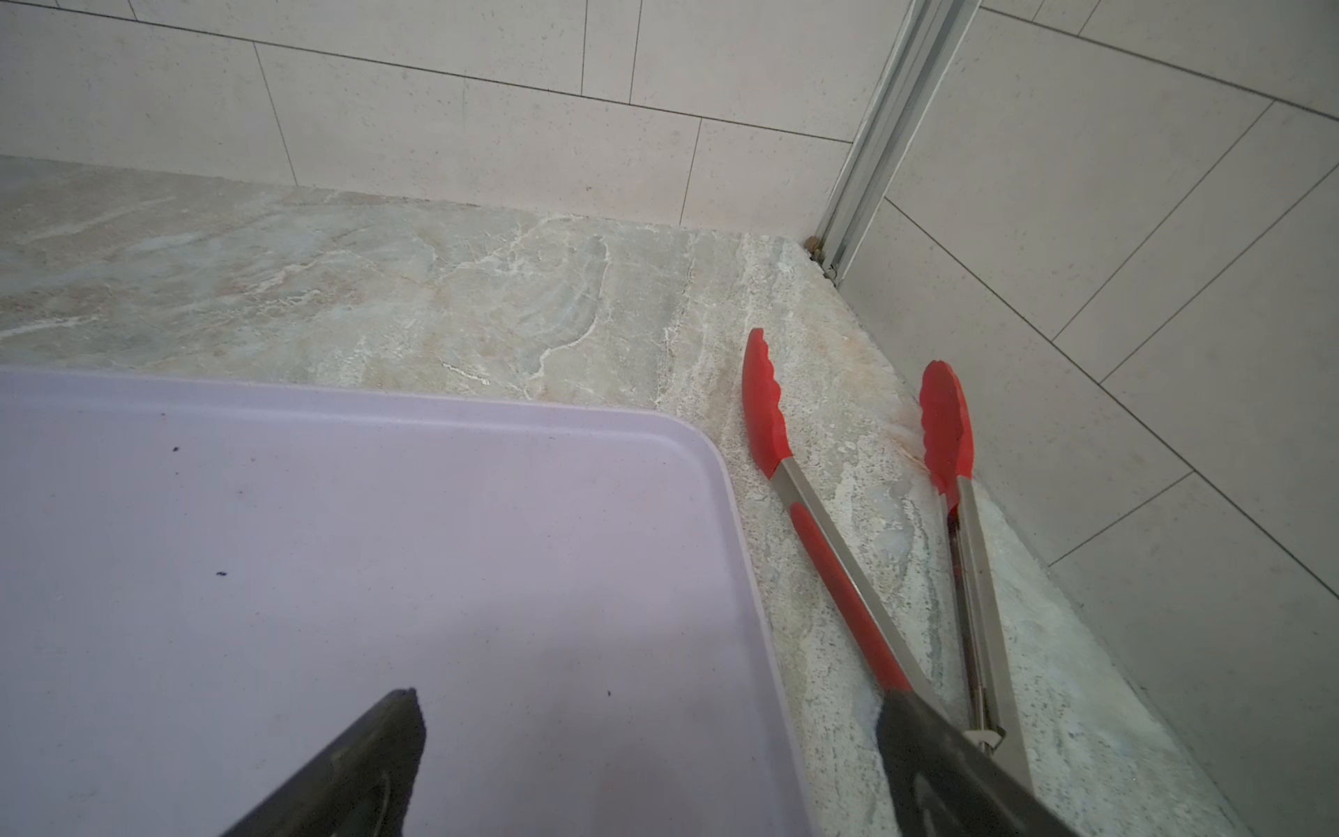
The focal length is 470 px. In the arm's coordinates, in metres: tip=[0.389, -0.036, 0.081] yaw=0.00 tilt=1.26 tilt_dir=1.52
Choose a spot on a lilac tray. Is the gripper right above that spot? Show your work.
Lilac tray: pixel (499, 556)
Going straight down, the gripper lands at: (605, 799)
Offset right in the picture: about -0.045 m
Offset up in the picture: about 0.071 m
Picture right, in the arm's axes = (cos(yaw), sin(yaw)) = (cos(0.00), sin(0.00)) = (1.000, 0.000)
Picture up, in the arm's axes = (-sin(yaw), cos(yaw)) = (0.000, 1.000)
Move = offset right * picture right + offset up * picture up = -0.045 * (1.000, 0.000) + 0.071 * (0.000, 1.000) = (-0.045, 0.071) m
Target = tip + move = (0.389, -0.036) + (-0.045, 0.071) = (0.344, 0.035) m
Length of the move = sqrt((-0.045)^2 + 0.071^2) = 0.084 m
Lined up (within 0.02 m)? 0.084 >= 0.02, so no
